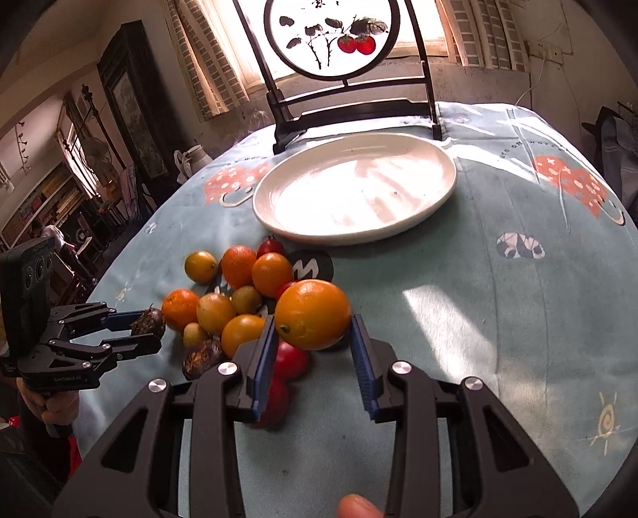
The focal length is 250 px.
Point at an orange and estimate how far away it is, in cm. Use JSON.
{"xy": [313, 314], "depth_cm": 10.3}
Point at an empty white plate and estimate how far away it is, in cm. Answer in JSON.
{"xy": [398, 137], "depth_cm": 32.8}
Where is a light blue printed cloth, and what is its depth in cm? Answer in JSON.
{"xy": [498, 318], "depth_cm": 13.3}
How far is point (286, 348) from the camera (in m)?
0.158
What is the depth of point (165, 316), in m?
0.209
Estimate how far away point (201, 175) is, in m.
0.552
